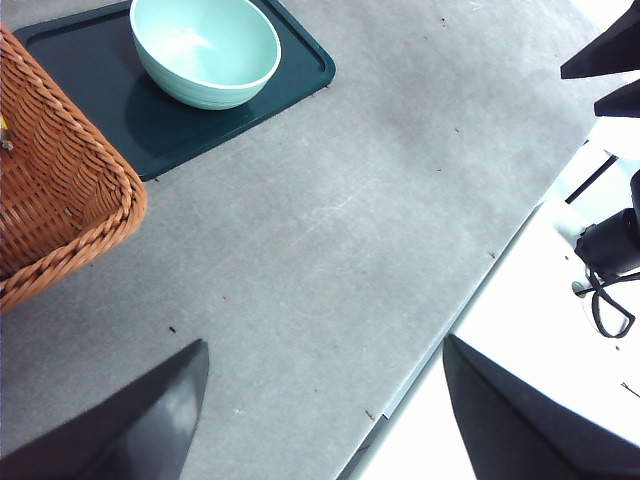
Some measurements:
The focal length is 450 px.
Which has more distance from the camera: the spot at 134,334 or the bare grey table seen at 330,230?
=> The bare grey table seen at 330,230.
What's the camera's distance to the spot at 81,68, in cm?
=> Around 37.8 centimeters.
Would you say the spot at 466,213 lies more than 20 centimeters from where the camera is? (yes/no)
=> Yes.
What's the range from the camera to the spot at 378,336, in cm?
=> Around 37.8 centimeters.
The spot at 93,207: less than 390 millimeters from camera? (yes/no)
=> Yes.
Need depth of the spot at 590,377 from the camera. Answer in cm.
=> Around 44.6 centimeters.
